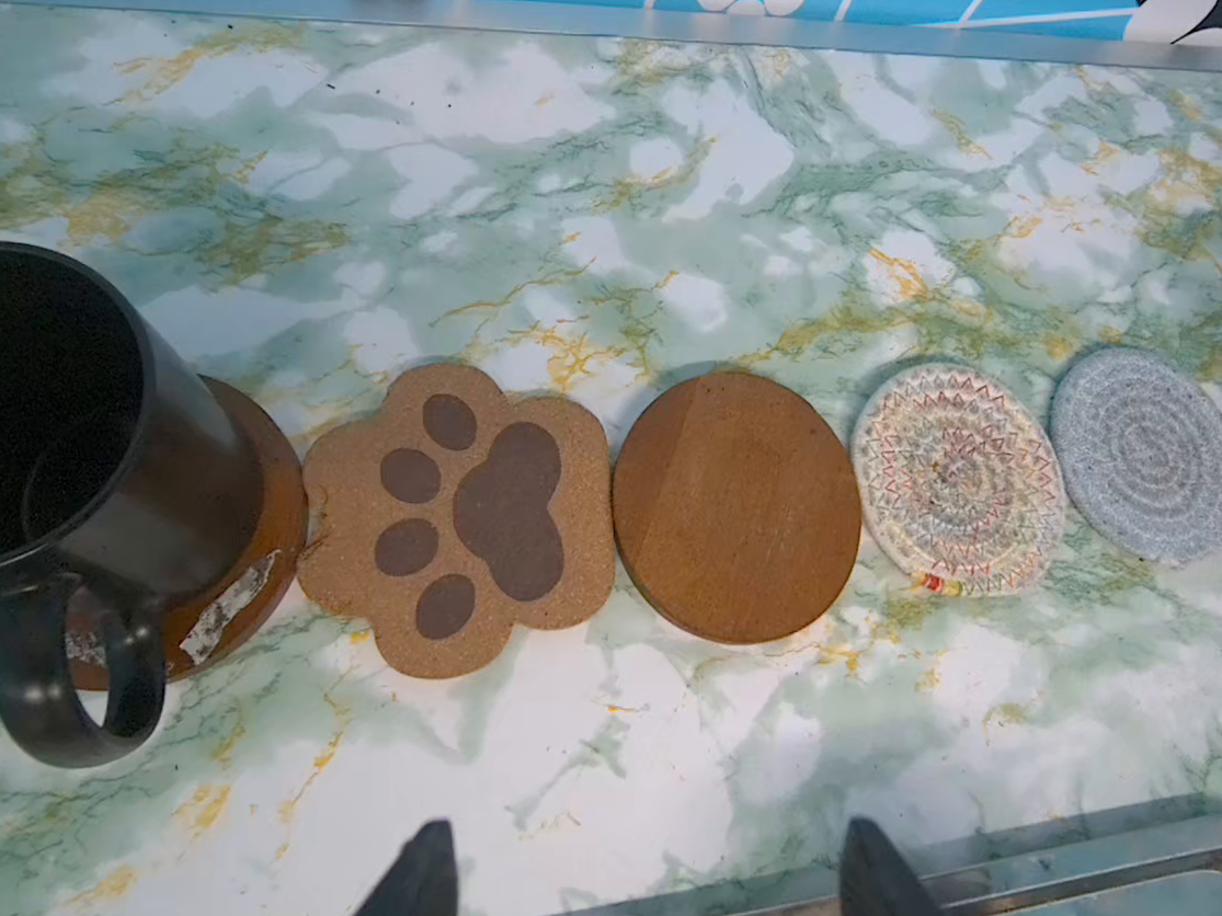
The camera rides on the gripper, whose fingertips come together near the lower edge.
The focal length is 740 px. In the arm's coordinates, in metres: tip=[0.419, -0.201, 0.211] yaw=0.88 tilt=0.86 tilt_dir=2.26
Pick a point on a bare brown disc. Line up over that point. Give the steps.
Bare brown disc: pixel (738, 507)
Spot straight below the gripper: (522, 788)
Offset right in the picture ≈ 0.086 m
Offset up in the picture ≈ 0.102 m
Picture right, in the arm's axes = (cos(yaw), sin(yaw)) = (cos(0.88), sin(0.88)) = (0.637, 0.771)
Picture up, in the arm's axes = (-sin(yaw), cos(yaw)) = (-0.771, 0.637)
Move = offset right · picture right + offset up · picture up = 0.086 · (0.637, 0.771) + 0.102 · (-0.771, 0.637) = (-0.024, 0.131) m
Goal = tip + move = (0.419, -0.201) + (-0.024, 0.131) = (0.395, -0.070) m
Distance to move = √((-0.024)² + 0.131²) = 0.133 m
Lined up to begin with (within 0.02 m)? 0.133 ≥ 0.02, so no
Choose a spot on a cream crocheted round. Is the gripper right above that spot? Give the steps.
Cream crocheted round: pixel (958, 481)
Spot straight below the gripper: (522, 788)
Offset right in the picture ≈ 0.193 m
Offset up in the picture ≈ 0.119 m
Picture right, in the arm's axes = (cos(yaw), sin(yaw)) = (cos(0.88), sin(0.88)) = (0.637, 0.771)
Picture up, in the arm's axes = (-sin(yaw), cos(yaw)) = (-0.771, 0.637)
Move = offset right · picture right + offset up · picture up = 0.193 · (0.637, 0.771) + 0.119 · (-0.771, 0.637) = (0.031, 0.225) m
Goal = tip + move = (0.419, -0.201) + (0.031, 0.225) = (0.450, 0.024) m
Distance to move = √(0.031² + 0.225²) = 0.227 m
Lined up (within 0.02 m)? 0.227 ≥ 0.02, so no
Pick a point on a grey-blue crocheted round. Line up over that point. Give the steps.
Grey-blue crocheted round: pixel (1152, 454)
Spot straight below the gripper: (522, 788)
Offset right in the picture ≈ 0.300 m
Offset up in the picture ≈ 0.138 m
Picture right, in the arm's axes = (cos(yaw), sin(yaw)) = (cos(0.88), sin(0.88)) = (0.637, 0.771)
Picture up, in the arm's axes = (-sin(yaw), cos(yaw)) = (-0.771, 0.637)
Move = offset right · picture right + offset up · picture up = 0.300 · (0.637, 0.771) + 0.138 · (-0.771, 0.637) = (0.085, 0.319) m
Goal = tip + move = (0.419, -0.201) + (0.085, 0.319) = (0.504, 0.118) m
Distance to move = √(0.085² + 0.319²) = 0.330 m
Lined up to begin with (within 0.02 m)? 0.330 ≥ 0.02, so no
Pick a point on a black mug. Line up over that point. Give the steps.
Black mug: pixel (4, 418)
Spot straight below the gripper: (522, 788)
Offset right in the picture ≈ -0.173 m
Offset up in the picture ≈ 0.105 m
Picture right, in the arm's axes = (cos(yaw), sin(yaw)) = (cos(0.88), sin(0.88)) = (0.637, 0.771)
Picture up, in the arm's axes = (-sin(yaw), cos(yaw)) = (-0.771, 0.637)
Move = offset right · picture right + offset up · picture up = -0.173 · (0.637, 0.771) + 0.105 · (-0.771, 0.637) = (-0.191, -0.066) m
Goal = tip + move = (0.419, -0.201) + (-0.191, -0.066) = (0.228, -0.267) m
Distance to move = √((-0.191)² + (-0.066)²) = 0.202 m
Lined up to begin with (within 0.02 m)? 0.202 ≥ 0.02, so no
